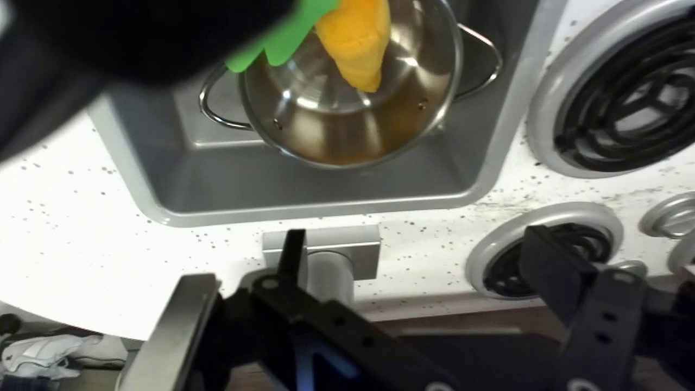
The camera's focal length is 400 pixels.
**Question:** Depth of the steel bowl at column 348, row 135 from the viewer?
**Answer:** 26.4 cm

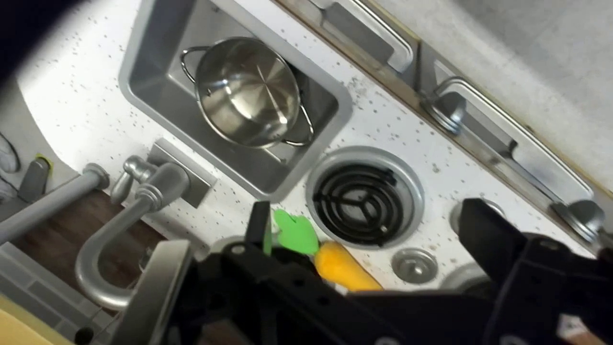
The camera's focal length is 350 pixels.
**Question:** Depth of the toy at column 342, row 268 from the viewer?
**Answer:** 42.9 cm

